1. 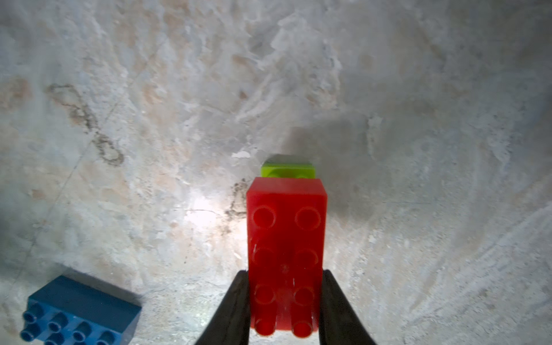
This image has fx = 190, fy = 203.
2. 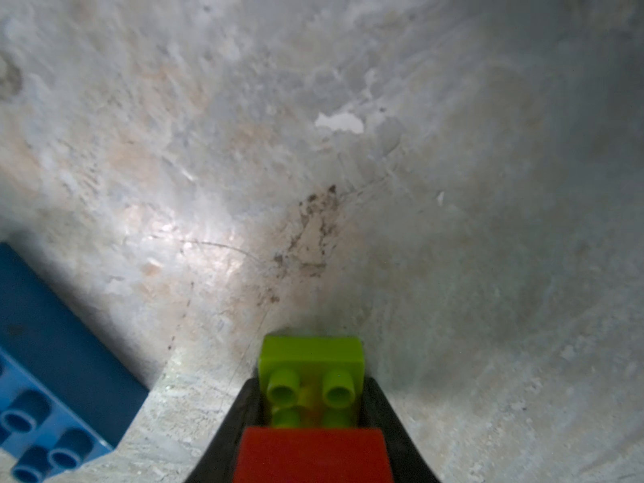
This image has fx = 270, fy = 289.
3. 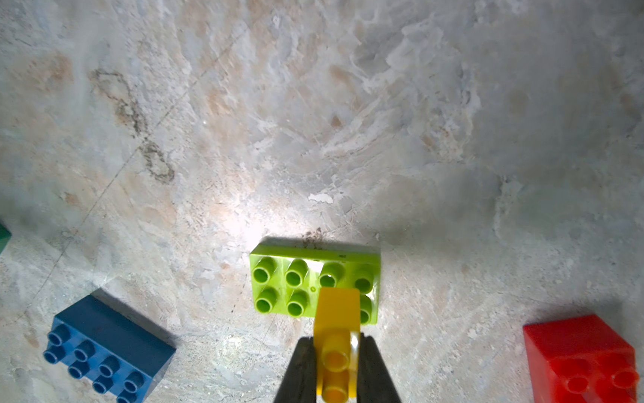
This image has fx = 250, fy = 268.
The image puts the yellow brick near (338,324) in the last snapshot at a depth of 8.9 cm.
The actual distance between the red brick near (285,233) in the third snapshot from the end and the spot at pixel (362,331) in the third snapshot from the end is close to 3.7 cm.
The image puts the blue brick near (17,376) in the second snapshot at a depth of 6.5 cm.
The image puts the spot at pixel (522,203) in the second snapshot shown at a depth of 7.6 cm.
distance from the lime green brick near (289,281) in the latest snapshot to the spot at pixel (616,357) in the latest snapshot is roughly 13.7 cm
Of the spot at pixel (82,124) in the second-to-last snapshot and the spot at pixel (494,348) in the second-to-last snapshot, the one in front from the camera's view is the spot at pixel (82,124) in the second-to-last snapshot.
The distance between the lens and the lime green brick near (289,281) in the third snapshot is 11.8 cm.
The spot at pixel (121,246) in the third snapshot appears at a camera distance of 14.4 cm.
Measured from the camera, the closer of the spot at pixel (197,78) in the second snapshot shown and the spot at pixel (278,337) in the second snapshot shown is the spot at pixel (197,78) in the second snapshot shown.
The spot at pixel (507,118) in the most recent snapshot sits 9.7 cm from the camera.
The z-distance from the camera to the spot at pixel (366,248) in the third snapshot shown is 12.1 cm.
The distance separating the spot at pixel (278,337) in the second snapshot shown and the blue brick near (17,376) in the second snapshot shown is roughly 6.9 cm.
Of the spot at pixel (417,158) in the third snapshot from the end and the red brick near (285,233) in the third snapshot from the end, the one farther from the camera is the spot at pixel (417,158) in the third snapshot from the end.
